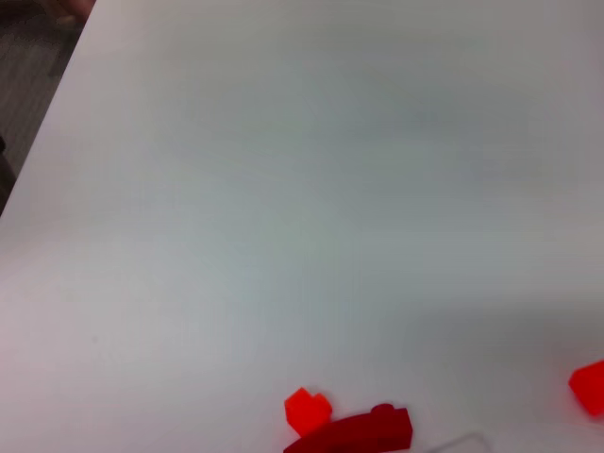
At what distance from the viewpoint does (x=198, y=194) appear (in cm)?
31.7

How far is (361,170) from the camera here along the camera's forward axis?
12.74 inches

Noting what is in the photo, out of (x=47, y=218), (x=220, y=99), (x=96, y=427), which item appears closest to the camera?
(x=96, y=427)

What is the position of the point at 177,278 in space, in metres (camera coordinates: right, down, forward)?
(-0.063, 0.024, 0.277)

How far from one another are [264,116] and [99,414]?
0.676ft

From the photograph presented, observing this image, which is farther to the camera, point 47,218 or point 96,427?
point 47,218

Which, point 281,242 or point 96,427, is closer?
point 96,427

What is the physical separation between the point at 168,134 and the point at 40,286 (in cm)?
12.4

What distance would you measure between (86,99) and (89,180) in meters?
0.086

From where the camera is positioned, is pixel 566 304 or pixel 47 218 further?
pixel 47 218

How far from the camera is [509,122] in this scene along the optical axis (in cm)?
34.5

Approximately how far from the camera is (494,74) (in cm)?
38.1

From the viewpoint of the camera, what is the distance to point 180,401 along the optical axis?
0.231 meters

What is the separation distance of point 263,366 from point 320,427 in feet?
0.131

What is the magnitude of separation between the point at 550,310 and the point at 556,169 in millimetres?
97

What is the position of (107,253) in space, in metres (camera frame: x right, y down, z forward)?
(-0.101, 0.012, 0.290)

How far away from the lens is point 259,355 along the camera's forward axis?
24.5cm

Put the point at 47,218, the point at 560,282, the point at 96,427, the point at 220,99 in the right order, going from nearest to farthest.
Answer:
the point at 96,427 → the point at 560,282 → the point at 47,218 → the point at 220,99

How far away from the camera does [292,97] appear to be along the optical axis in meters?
0.376

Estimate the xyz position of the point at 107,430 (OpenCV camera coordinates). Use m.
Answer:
(-0.078, 0.078, 0.224)

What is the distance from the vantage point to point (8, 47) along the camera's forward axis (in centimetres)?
197.4

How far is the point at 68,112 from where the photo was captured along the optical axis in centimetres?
37.7

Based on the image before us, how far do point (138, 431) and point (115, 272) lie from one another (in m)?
0.086
